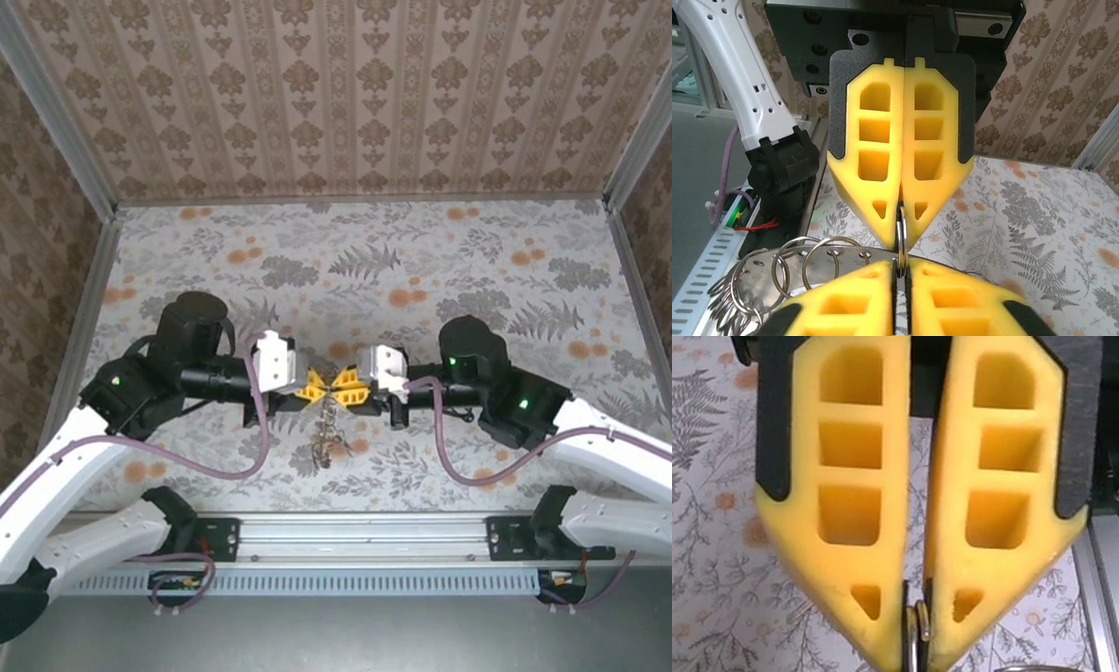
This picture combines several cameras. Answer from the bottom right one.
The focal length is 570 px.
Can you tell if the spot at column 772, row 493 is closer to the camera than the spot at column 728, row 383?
yes
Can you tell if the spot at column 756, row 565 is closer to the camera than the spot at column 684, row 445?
yes
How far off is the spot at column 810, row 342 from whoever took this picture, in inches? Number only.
3.9
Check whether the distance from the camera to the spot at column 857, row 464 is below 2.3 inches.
no
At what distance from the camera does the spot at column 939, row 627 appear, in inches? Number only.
3.7
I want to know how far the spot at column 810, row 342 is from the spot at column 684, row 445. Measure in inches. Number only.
20.6
